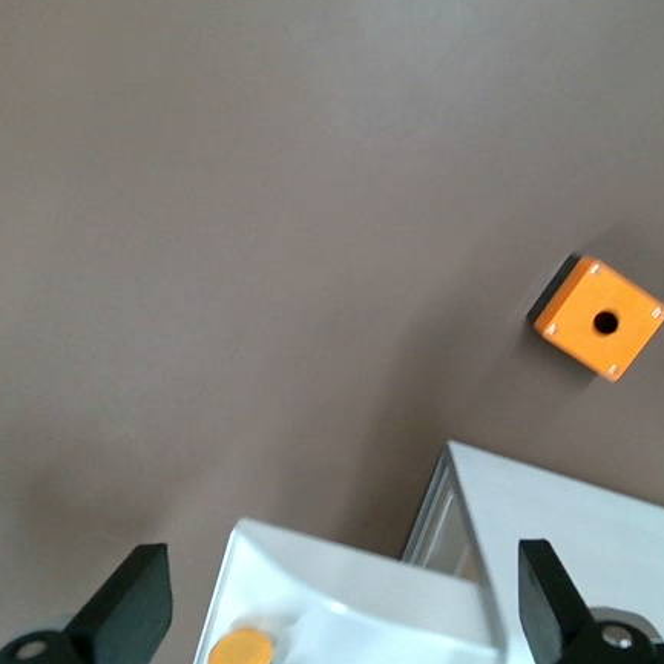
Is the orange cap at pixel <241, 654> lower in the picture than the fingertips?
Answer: yes
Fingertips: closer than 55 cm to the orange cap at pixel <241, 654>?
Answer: yes
